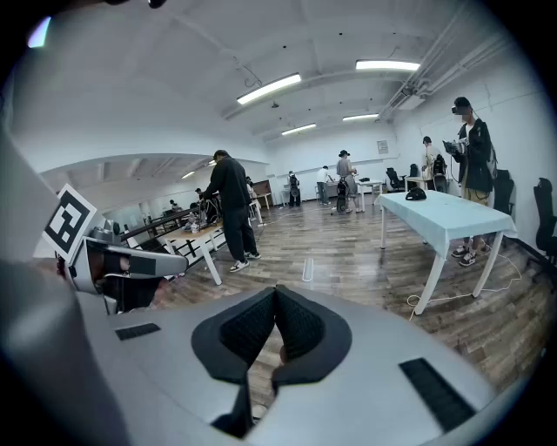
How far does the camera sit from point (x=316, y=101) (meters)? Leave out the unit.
3.17
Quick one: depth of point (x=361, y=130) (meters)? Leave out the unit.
4.23
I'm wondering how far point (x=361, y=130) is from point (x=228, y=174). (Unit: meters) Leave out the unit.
5.81
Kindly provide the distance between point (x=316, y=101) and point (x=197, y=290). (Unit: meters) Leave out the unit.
5.47
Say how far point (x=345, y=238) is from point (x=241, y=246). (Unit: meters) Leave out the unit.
1.71
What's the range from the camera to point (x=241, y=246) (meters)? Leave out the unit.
1.80
